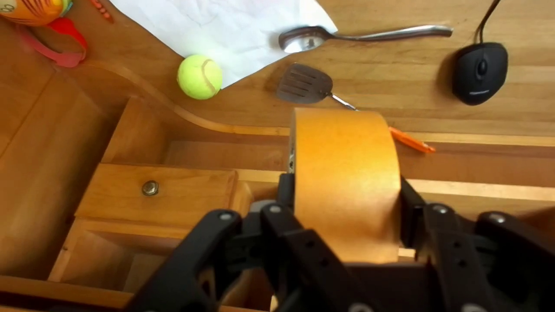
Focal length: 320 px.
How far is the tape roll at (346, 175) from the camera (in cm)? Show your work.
Physical span: about 4.8 cm
Edges: (295, 185), (399, 185)
Apparent span = 399 - 295 = 104 px
Distance = focal length * physical span / apparent span = 320 * 4.8 / 104 = 14.8 cm
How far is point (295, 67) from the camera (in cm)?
43.5
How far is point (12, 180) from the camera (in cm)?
44.5
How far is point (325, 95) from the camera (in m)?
0.495
